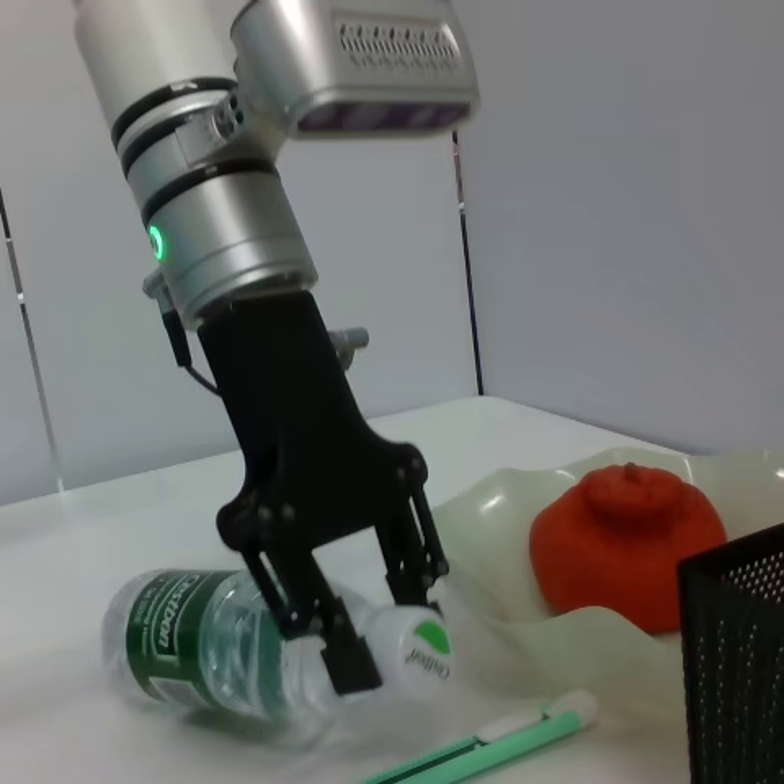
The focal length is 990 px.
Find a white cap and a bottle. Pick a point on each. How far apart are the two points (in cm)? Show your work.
White cap: at (409, 637), depth: about 32.4 cm
Bottle: at (190, 637), depth: about 40.4 cm
Gap in the image plane: about 8.1 cm
Depth gap = 40.4 - 32.4 = 8.0 cm
Distance = sqrt(gap in the image plane^2 + depth gap^2) = sqrt(8.1^2 + 8.0^2) = 11.4 cm
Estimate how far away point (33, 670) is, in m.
0.53
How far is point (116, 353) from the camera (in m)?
0.85
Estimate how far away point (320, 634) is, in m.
0.33
